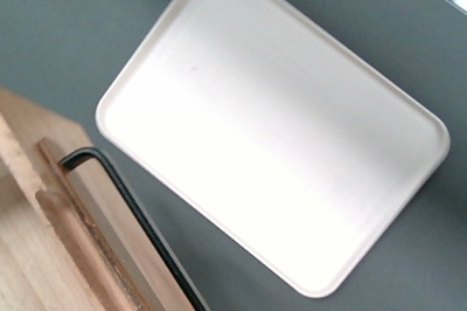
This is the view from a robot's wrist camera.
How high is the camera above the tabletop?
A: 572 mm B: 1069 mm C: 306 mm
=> A
